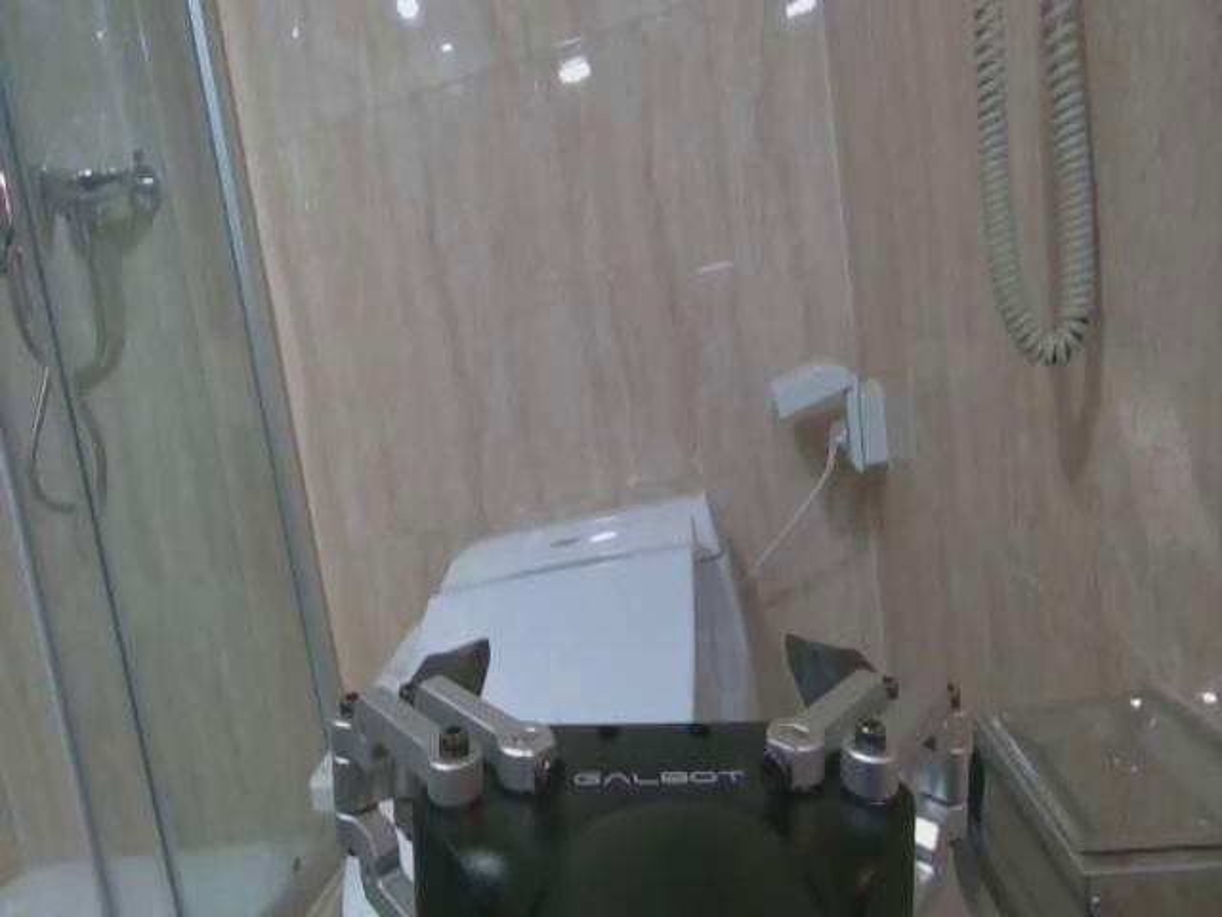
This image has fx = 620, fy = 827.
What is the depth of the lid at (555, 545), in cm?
97.7
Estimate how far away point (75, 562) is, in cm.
86.2
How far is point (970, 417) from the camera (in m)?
0.626
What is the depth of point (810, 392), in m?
0.981
